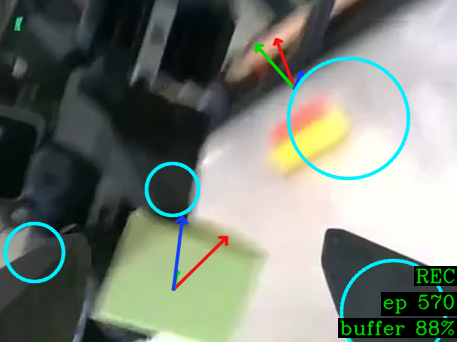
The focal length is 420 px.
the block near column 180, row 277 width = 3.8 centimeters
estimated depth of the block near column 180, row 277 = 11.0 centimeters
